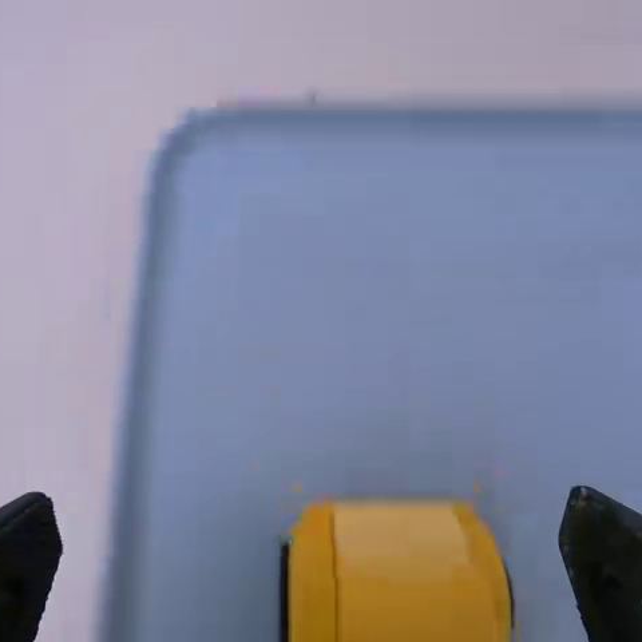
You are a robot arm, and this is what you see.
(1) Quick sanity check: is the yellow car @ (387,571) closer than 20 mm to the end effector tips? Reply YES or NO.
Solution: NO
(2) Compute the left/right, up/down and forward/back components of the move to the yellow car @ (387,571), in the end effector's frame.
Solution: right 18 mm / down 28 mm / forward 11 mm
